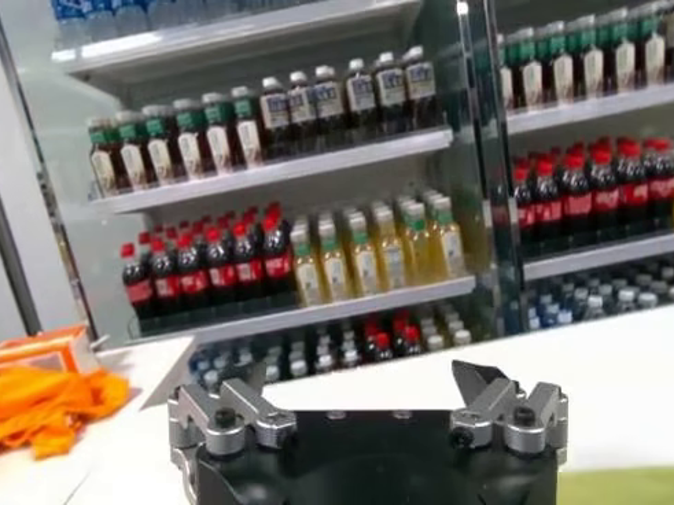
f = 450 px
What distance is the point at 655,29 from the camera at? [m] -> About 1.059 m.
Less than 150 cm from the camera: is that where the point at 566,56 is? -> Yes.
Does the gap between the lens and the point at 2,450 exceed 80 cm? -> No.
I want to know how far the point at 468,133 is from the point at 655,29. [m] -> About 0.533 m.
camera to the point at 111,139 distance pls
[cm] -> About 106.5 cm.
